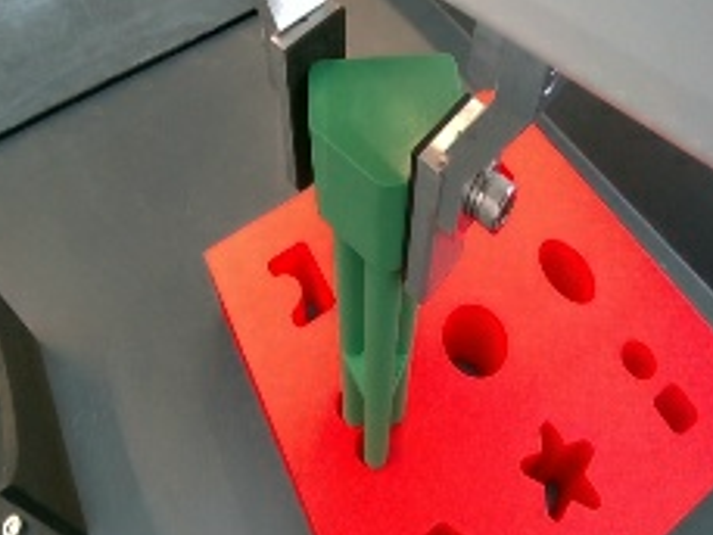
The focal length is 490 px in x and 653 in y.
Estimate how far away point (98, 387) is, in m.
0.31
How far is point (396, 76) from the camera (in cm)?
13.1
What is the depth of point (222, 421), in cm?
30.2
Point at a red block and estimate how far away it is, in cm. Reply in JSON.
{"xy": [568, 405], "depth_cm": 24.8}
